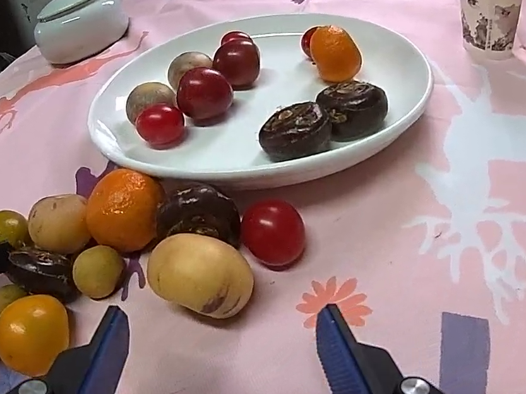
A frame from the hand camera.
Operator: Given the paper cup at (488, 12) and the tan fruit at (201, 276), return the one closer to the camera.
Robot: The tan fruit.
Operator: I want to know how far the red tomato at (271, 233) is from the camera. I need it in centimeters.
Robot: Approximately 17.9 cm.
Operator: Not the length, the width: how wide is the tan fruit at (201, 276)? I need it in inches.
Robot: Approximately 1.2 in.
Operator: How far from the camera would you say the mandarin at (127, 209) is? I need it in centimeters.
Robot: Approximately 19.4 cm.
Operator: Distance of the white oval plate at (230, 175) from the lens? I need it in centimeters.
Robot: Approximately 18.6 cm.
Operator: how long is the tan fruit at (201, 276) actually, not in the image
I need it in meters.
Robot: Approximately 0.047 m.
